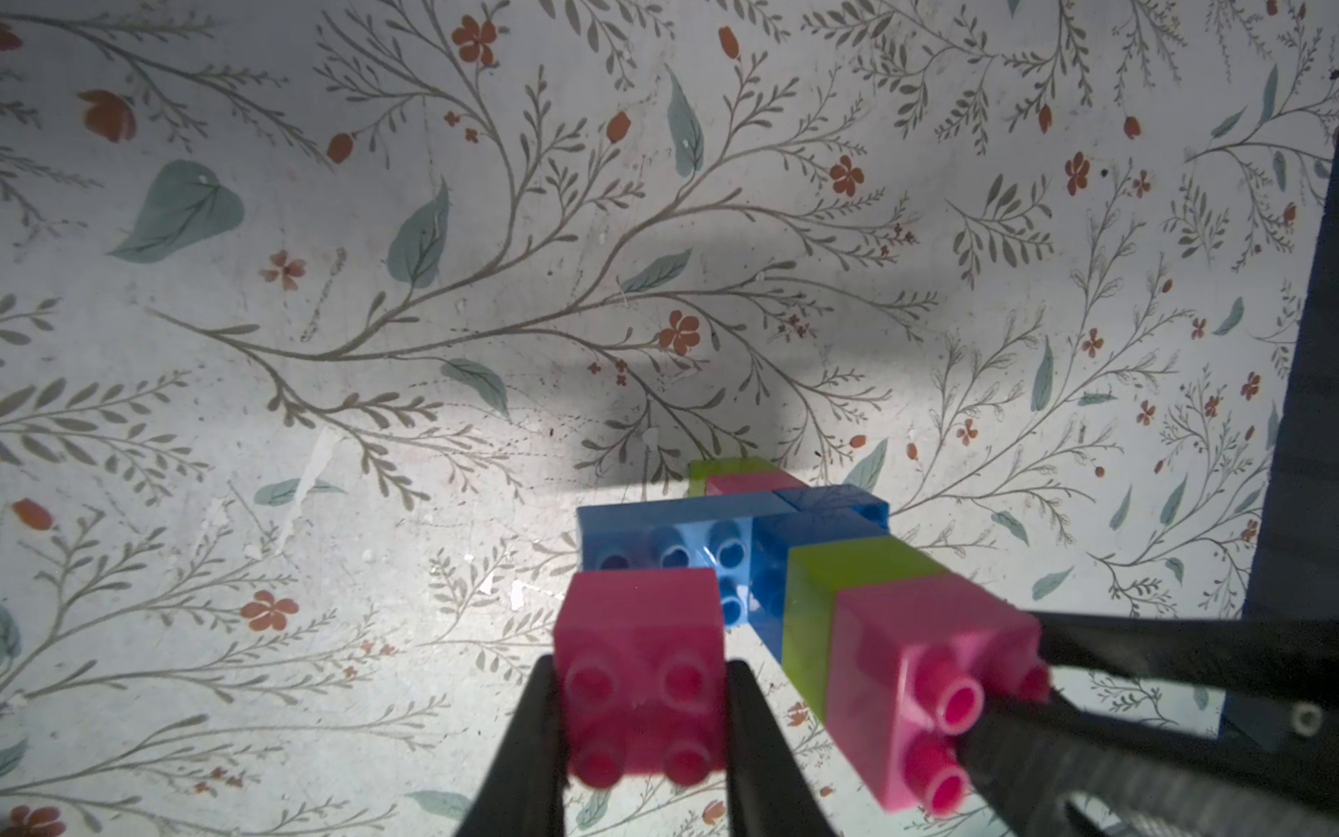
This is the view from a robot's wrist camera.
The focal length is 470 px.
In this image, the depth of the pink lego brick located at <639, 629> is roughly 3.3 inches.
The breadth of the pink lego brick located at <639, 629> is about 1.2 inches.
